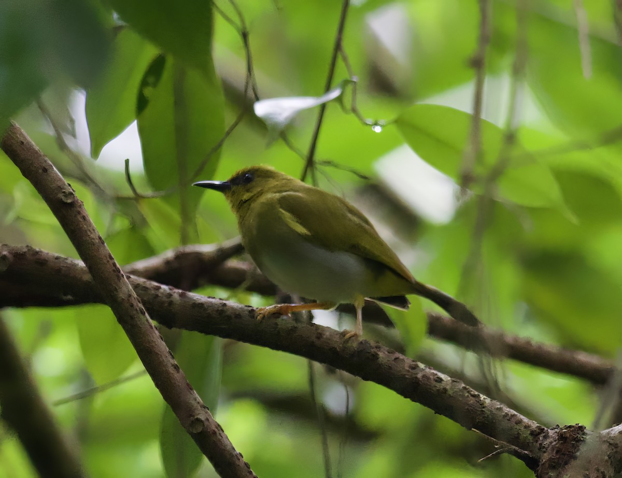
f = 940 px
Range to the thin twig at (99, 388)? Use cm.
33
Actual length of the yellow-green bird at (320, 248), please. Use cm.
12
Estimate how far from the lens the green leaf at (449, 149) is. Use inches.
13
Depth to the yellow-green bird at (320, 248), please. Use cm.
35
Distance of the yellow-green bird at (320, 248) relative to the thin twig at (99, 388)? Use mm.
94
